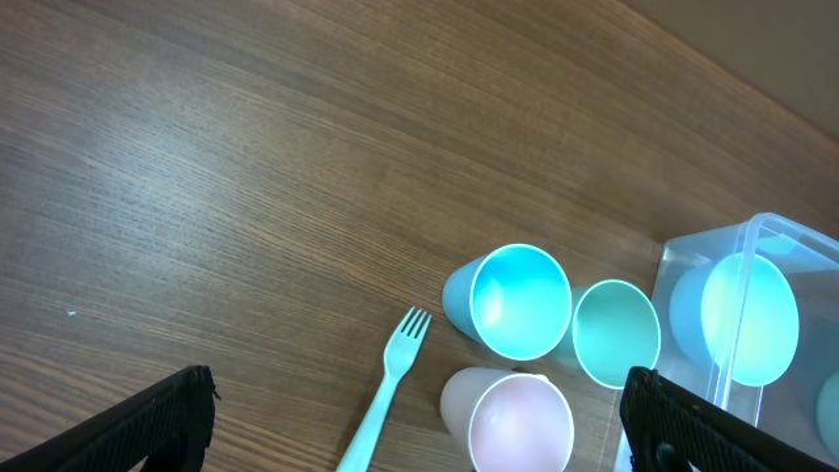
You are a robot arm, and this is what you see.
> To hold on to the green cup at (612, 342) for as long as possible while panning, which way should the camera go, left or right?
Right
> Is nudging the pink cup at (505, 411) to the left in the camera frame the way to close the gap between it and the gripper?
Yes
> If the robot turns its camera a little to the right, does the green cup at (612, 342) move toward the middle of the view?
Yes
